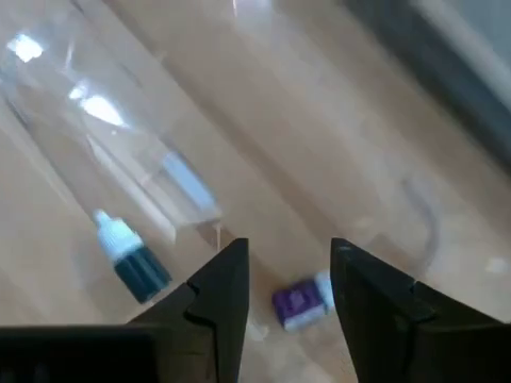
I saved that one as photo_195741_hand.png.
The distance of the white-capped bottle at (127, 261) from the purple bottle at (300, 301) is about 8.4 centimetres.
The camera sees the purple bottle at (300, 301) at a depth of 17.0 centimetres.
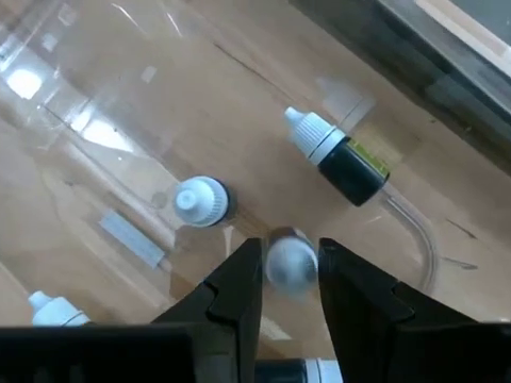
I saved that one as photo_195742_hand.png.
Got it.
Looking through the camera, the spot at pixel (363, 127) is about 15.0 centimetres away.
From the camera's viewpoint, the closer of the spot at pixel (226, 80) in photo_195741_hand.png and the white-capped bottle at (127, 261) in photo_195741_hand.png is the white-capped bottle at (127, 261) in photo_195741_hand.png.
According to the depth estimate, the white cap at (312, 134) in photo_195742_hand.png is 13.7 centimetres from the camera.
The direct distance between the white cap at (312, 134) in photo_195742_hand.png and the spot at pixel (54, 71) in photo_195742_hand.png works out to 12.7 centimetres.
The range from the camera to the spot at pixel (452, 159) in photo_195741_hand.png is 18.0 centimetres.
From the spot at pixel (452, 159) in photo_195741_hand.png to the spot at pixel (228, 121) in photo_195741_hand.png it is 12.0 centimetres.
